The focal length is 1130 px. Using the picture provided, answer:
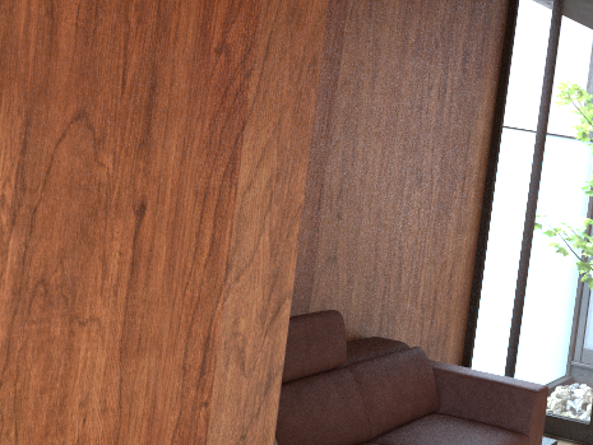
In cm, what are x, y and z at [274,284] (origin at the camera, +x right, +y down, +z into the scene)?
(-5, 14, 255)

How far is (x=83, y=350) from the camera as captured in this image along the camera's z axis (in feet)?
6.69

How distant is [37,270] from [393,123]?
305 centimetres

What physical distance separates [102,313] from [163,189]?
257mm

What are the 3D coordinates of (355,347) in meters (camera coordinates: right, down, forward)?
(0.24, 0.50, 4.56)

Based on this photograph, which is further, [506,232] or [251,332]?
[506,232]

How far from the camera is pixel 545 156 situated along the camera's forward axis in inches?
223

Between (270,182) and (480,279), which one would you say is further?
(480,279)

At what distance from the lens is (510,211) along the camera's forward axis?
18.9 ft

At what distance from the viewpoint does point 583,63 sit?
5546 mm

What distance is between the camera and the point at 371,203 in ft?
15.6

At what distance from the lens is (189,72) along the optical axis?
7.10 feet

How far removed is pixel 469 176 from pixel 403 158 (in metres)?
0.79

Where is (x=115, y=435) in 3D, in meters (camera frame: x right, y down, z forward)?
(-0.33, 0.39, 2.15)

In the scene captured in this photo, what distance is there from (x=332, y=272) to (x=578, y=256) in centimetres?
164

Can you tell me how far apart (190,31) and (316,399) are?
203 centimetres

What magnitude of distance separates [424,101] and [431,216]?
58 centimetres

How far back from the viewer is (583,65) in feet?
18.2

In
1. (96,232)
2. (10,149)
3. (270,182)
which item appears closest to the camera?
(10,149)

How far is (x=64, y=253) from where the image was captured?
1.96m

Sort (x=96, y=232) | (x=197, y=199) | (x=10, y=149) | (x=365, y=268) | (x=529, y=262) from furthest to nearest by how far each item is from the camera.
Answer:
1. (x=529, y=262)
2. (x=365, y=268)
3. (x=197, y=199)
4. (x=96, y=232)
5. (x=10, y=149)

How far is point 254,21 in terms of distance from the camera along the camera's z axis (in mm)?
2321
